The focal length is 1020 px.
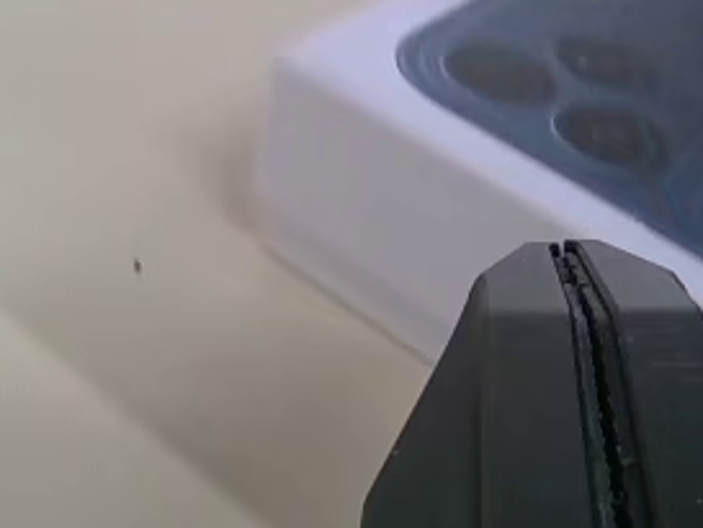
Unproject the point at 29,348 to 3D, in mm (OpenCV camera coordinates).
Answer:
(-46, 12, 153)

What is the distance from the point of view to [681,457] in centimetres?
6.4

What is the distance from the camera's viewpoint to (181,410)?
0.492ft

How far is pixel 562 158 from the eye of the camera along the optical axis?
0.481 feet

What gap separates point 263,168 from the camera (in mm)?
169

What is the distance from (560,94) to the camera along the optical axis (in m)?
0.159

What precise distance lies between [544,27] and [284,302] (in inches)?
2.60

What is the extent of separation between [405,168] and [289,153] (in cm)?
2.2

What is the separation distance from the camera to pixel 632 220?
5.39 inches

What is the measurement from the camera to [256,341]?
162mm

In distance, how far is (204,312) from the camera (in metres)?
0.164

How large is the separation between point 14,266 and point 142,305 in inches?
0.81

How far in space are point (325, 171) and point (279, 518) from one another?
53 mm

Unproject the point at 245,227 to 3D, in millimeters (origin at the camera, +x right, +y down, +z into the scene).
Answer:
(-18, -7, 180)

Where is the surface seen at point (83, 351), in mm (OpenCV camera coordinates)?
(-38, 12, 154)

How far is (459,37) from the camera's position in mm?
167

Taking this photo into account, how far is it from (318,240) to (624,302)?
96mm
